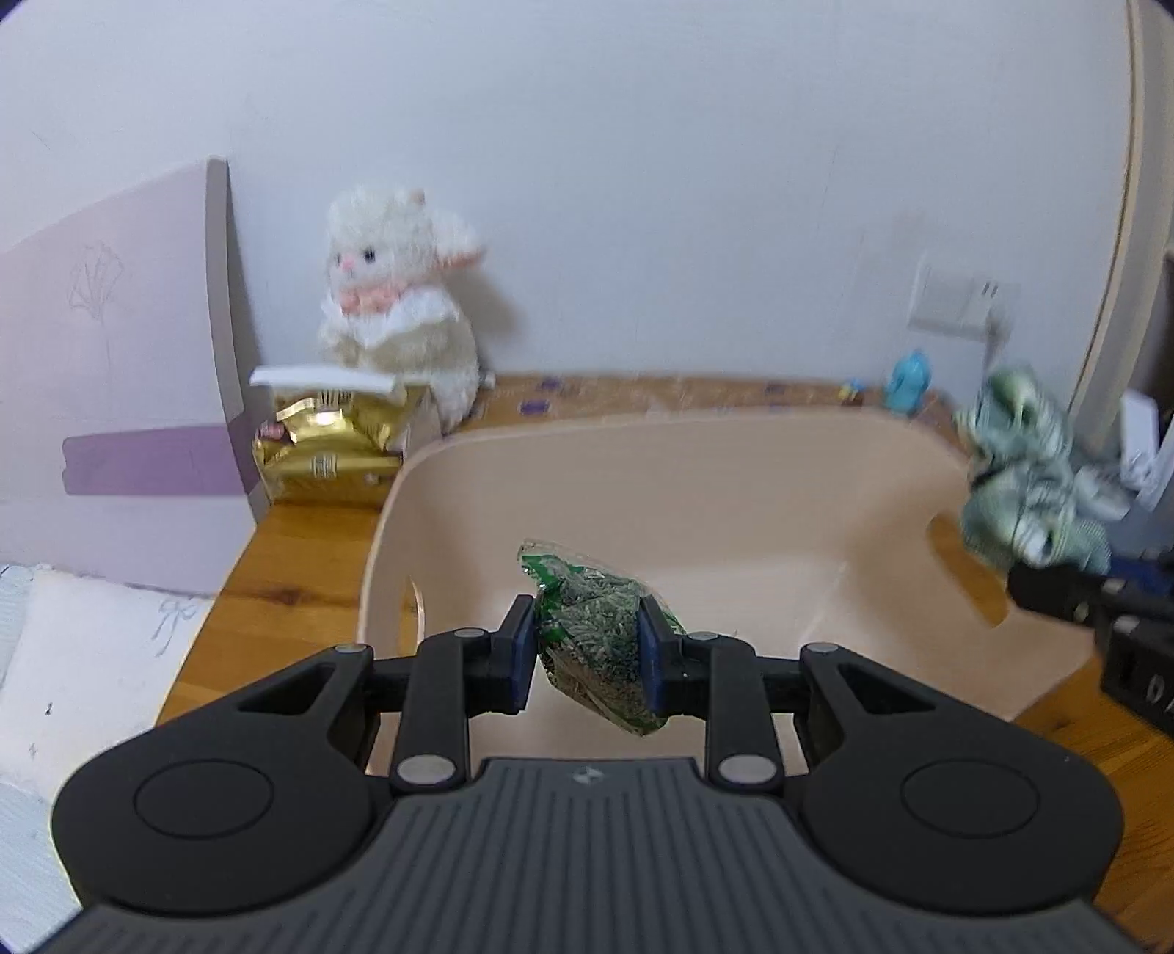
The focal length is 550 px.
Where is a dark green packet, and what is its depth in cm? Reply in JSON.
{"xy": [588, 647], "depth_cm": 13.8}
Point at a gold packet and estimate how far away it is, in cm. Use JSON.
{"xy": [328, 445], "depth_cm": 39.3}
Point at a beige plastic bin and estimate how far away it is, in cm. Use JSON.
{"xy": [776, 528], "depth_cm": 33.8}
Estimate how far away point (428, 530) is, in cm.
26.4
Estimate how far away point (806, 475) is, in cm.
31.8
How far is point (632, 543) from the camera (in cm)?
32.6
